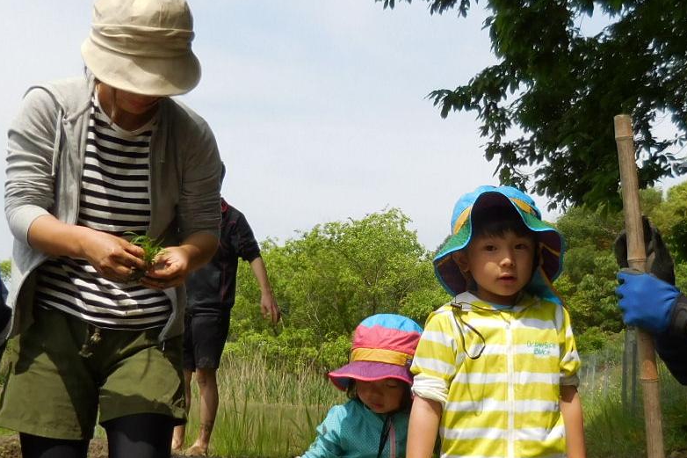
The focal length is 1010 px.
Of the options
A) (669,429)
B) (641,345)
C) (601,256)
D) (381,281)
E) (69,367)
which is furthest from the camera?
(601,256)

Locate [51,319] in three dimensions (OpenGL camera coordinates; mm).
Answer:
(-982, -306, -3518)

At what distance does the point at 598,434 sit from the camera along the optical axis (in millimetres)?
9647

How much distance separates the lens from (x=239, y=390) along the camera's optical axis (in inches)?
405

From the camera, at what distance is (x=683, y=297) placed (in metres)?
2.86

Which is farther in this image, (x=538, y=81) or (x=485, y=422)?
(x=538, y=81)

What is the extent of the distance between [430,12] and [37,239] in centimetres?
1242

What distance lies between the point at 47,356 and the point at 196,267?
57 centimetres

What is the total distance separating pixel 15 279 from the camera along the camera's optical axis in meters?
3.44

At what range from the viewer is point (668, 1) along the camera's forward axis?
748cm

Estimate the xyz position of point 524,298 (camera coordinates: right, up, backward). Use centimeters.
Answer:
(59, -23, -324)

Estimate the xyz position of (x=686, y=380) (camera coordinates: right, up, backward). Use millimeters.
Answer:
(1162, -513, -3338)

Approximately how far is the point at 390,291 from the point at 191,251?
2443cm

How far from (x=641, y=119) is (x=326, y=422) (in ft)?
20.2

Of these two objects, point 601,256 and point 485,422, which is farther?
point 601,256

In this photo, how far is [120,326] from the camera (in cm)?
352

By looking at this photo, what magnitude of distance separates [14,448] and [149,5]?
5581 millimetres

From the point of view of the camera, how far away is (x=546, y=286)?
3.28 metres

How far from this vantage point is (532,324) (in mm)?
3131

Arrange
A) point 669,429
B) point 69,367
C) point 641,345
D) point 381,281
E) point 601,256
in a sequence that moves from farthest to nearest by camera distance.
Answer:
point 601,256
point 381,281
point 669,429
point 69,367
point 641,345

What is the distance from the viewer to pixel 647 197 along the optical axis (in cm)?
4012

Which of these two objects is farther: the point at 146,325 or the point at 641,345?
the point at 146,325

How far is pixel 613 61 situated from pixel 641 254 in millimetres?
6609
